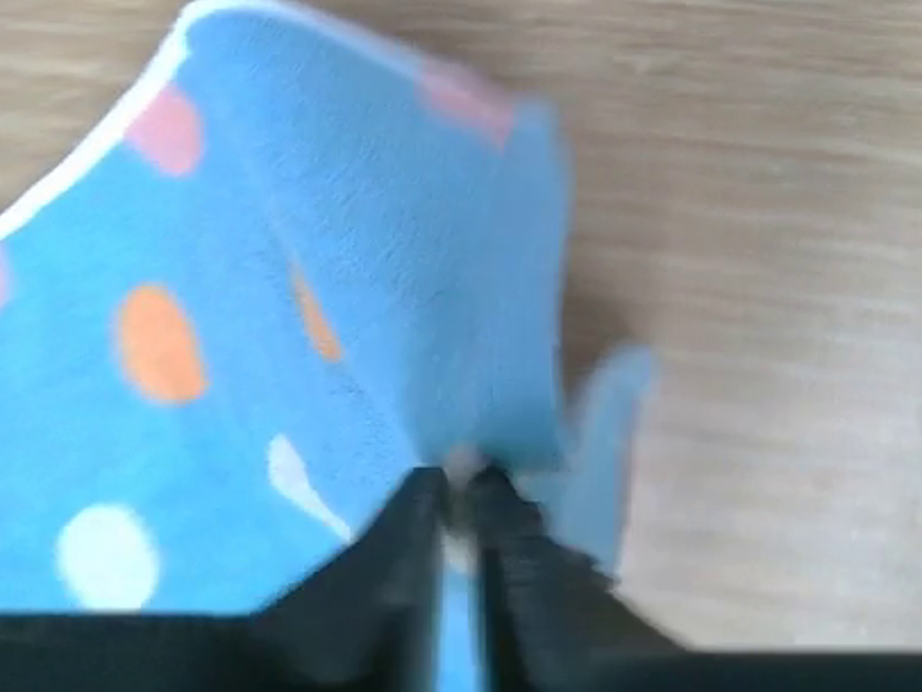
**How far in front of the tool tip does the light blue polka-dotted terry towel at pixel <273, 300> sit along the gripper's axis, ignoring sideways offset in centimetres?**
About 13.0 centimeters.

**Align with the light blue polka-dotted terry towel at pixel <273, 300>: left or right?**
It's left for the light blue polka-dotted terry towel at pixel <273, 300>.

